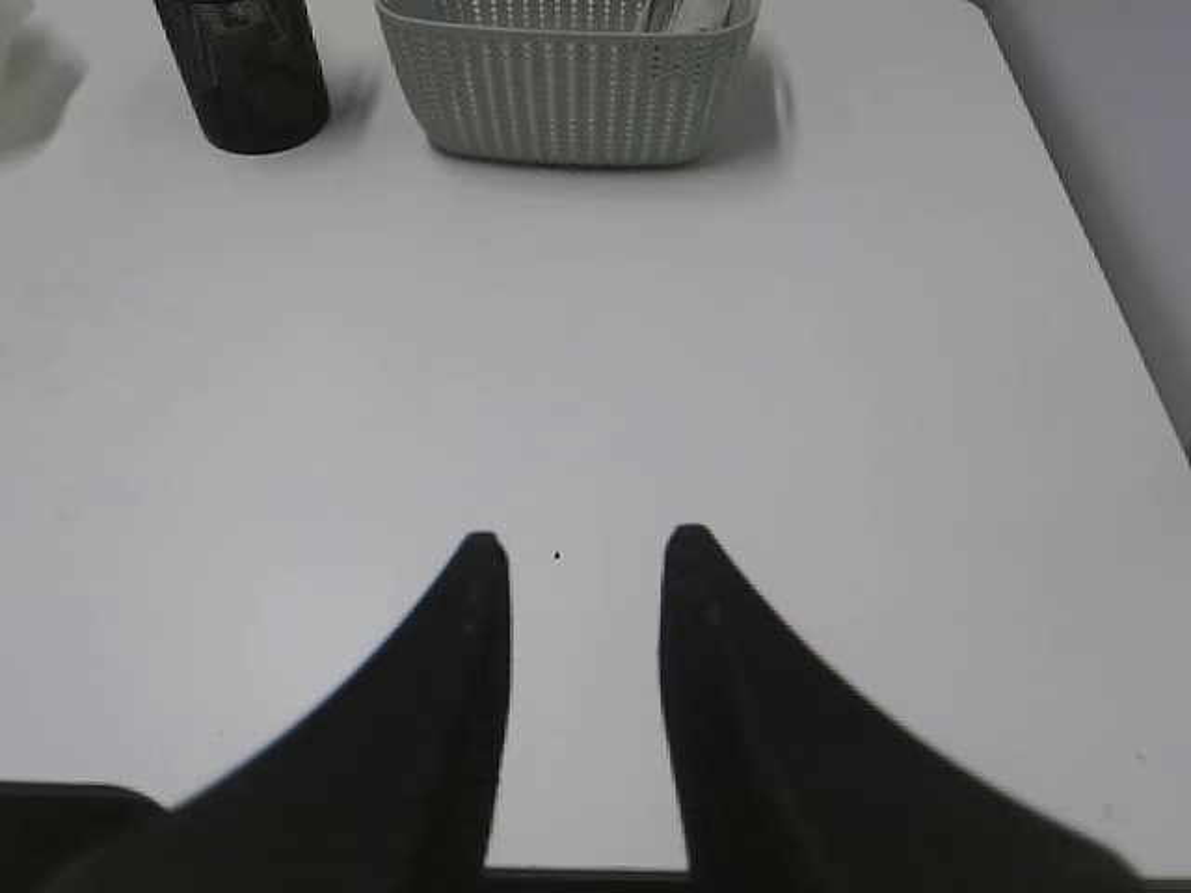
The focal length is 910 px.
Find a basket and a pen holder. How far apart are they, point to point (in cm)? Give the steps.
Basket: at (535, 82), depth ≈ 46.0 cm
Pen holder: at (246, 54), depth ≈ 48.7 cm
Difference across the image ≈ 15.6 cm
Depth difference = 48.7 - 46.0 = 2.7 cm
Straight-line distance = sqrt(difference across the image^2 + depth difference^2) = sqrt(15.6^2 + 2.7^2) = 15.8 cm
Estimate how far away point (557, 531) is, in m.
0.372
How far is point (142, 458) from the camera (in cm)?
39.5
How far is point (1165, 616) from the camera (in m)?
0.349
